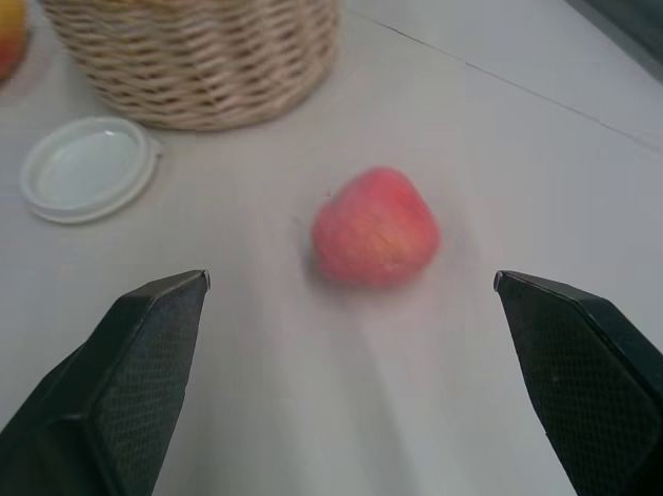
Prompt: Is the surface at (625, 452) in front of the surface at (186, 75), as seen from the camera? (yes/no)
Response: Yes.

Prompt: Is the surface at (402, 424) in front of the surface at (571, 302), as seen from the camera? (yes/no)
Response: No.

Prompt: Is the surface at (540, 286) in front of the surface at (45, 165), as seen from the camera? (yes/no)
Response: Yes.

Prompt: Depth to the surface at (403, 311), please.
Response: 217 mm.

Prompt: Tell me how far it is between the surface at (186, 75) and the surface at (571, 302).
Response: 239 mm.

